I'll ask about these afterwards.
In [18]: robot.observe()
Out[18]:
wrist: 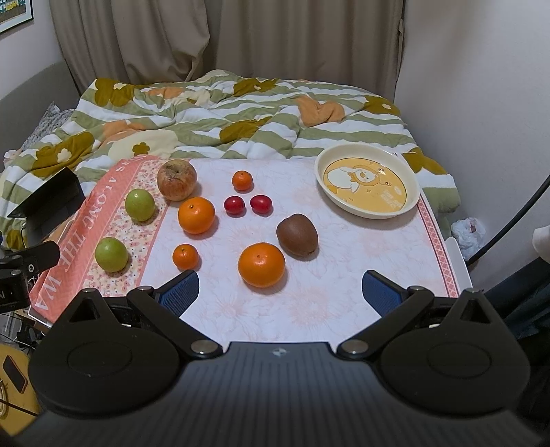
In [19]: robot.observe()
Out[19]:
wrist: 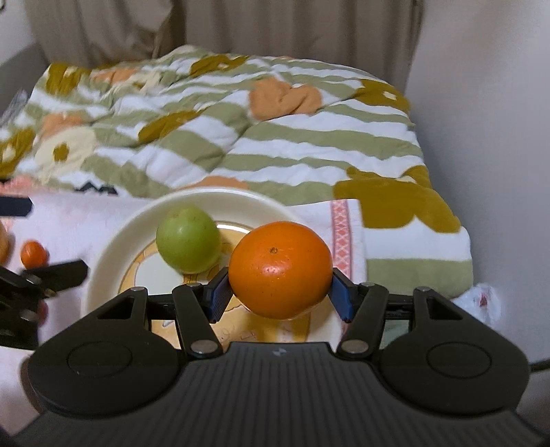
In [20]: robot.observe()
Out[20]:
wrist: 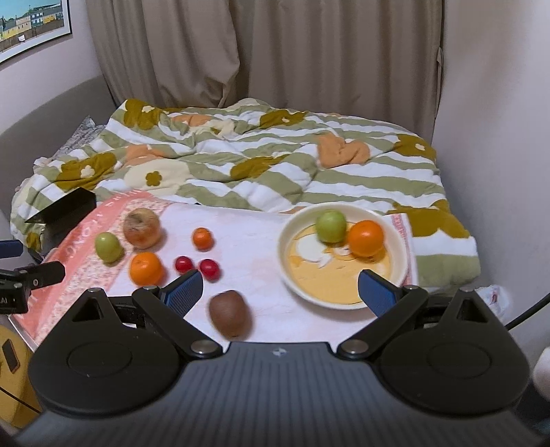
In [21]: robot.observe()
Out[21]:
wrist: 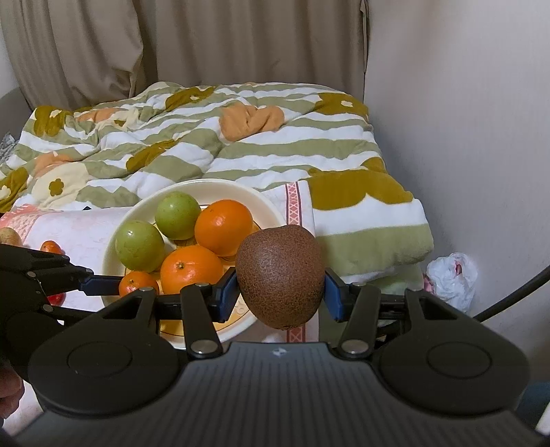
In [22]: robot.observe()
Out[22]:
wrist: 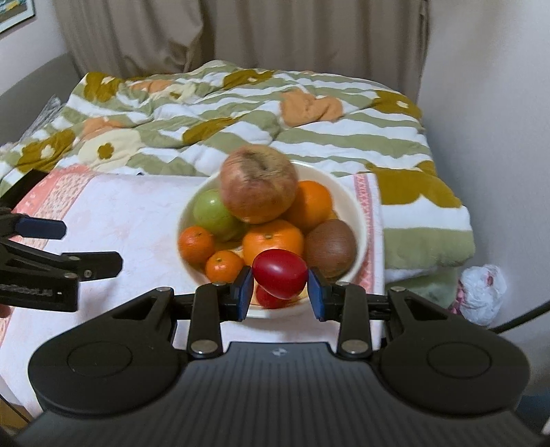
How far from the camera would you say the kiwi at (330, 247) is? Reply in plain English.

Its depth is about 21.7 centimeters.

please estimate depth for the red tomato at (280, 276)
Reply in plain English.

13.3 centimeters, roughly.

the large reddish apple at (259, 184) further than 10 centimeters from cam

Yes.

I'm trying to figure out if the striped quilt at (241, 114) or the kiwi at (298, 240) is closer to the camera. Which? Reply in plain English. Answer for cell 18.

The nearer one is the kiwi.

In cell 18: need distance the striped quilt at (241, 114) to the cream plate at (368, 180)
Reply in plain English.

72.3 centimeters or so.

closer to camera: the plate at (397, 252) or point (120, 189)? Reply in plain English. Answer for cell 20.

The plate at (397, 252), by the look of it.

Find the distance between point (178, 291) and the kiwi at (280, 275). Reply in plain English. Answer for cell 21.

11.8 centimeters or so.

